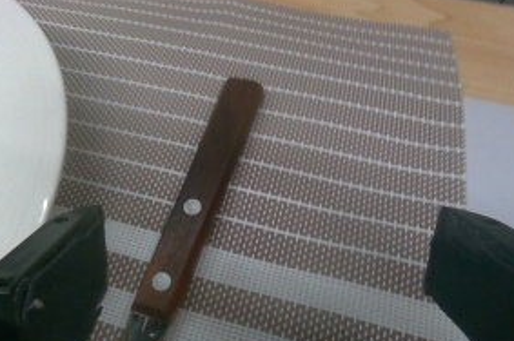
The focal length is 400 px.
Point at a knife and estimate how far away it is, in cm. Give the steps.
Position in the image: (169, 272)
Edge pixels: (158, 245), (196, 261)
Size in the image = √((196 − 158)² + (261 − 245)²) = 41 px
Actual size ≈ 1.3 cm
Depth = focal length × actual size ÷ size in the image = 400 × 1.3 ÷ 41 = 12.7 cm
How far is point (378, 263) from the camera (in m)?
0.131
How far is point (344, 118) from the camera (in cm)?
16.0
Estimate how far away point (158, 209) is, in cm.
14.2
